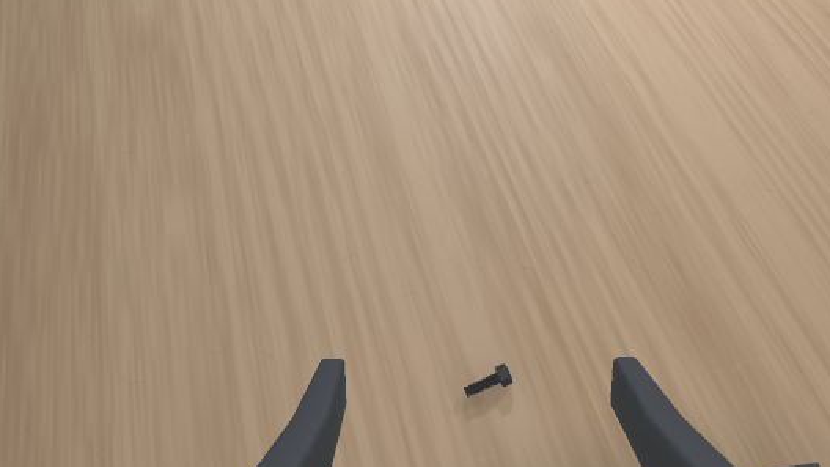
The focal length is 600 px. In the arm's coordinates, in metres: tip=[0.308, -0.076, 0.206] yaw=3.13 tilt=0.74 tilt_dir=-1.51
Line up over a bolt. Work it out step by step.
Bolt: pixel (491, 381)
Where the gripper would land if it went straight down: (477, 452)
Error right in the picture ≈ 0.009 m
Error up in the picture ≈ 0.032 m
Picture right, in the arm's axes = (cos(yaw), sin(yaw)) = (cos(3.13), sin(3.13)) = (-1.000, 0.012)
Picture up, in the arm's axes = (-sin(yaw), cos(yaw)) = (-0.012, -1.000)
Move = error right × picture right + error up × picture up = 0.009 × (-1.000, 0.012) + 0.032 × (-0.012, -1.000) = (-0.009, -0.032) m
Goal = tip + move = (0.308, -0.076) + (-0.009, -0.032) = (0.299, -0.108) m
Length of the move = √((-0.009)² + (-0.032)²) = 0.033 m
Lined up before the move (within 0.02 m)? 0.033 ≥ 0.02, so no
